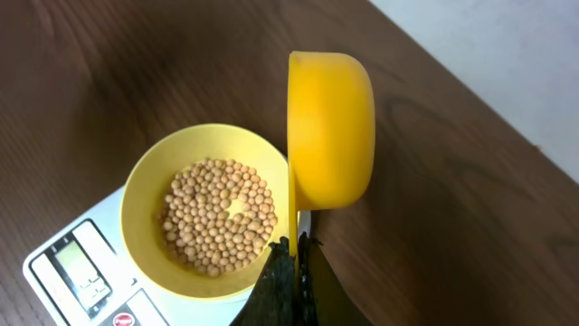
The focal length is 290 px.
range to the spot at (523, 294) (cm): 30.1
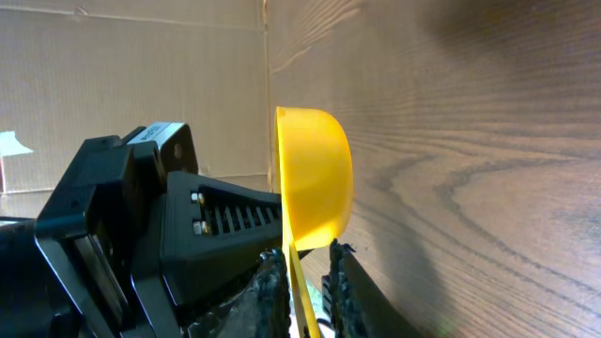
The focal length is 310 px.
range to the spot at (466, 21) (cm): 24.2
